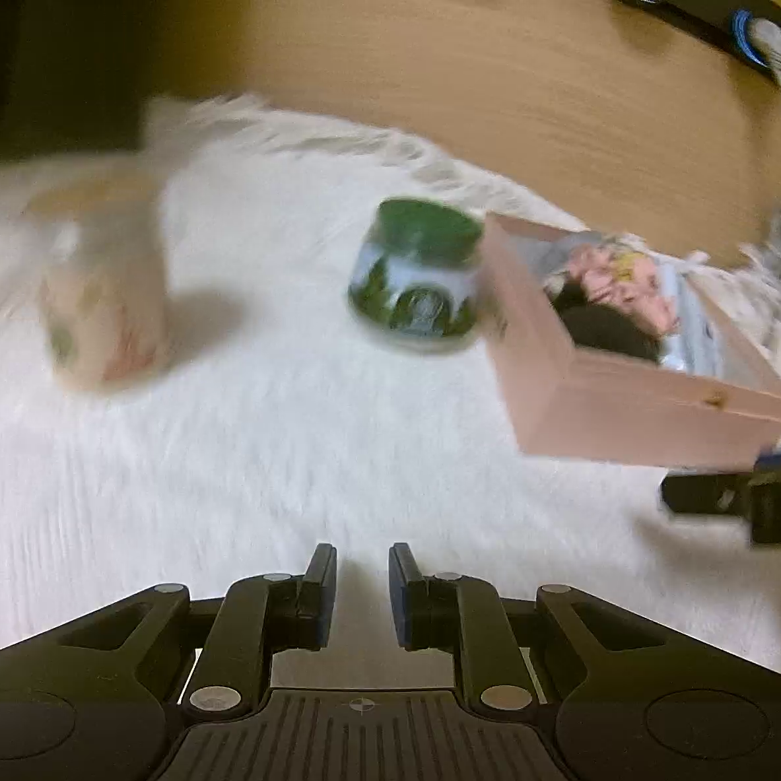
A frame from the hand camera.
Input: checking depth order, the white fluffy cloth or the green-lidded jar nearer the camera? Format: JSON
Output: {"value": "white fluffy cloth"}
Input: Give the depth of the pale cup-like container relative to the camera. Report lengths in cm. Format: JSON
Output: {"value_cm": 20.2}
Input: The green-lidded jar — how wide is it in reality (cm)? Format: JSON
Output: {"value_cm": 7.4}
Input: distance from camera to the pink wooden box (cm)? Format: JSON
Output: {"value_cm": 22.7}
